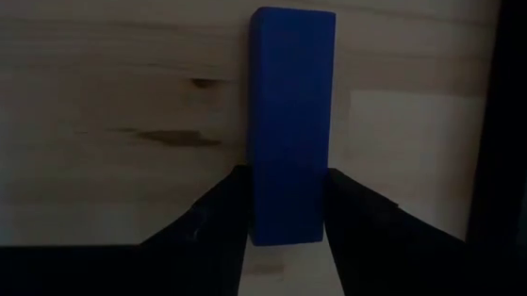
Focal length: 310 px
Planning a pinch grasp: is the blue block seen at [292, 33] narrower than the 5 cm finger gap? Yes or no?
Yes

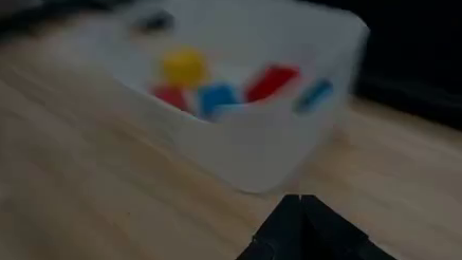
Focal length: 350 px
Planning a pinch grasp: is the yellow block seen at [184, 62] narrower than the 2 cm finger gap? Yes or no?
No

